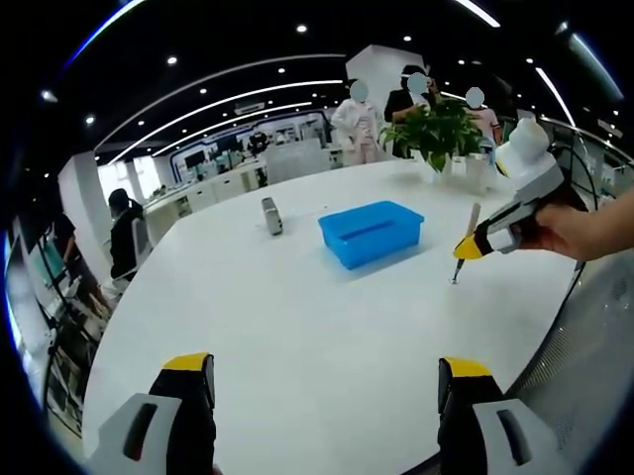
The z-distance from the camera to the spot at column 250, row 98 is 3.729m.
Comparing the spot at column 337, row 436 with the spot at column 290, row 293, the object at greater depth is the spot at column 290, row 293.
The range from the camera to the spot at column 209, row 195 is 2.231m.
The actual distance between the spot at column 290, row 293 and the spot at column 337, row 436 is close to 0.217m.
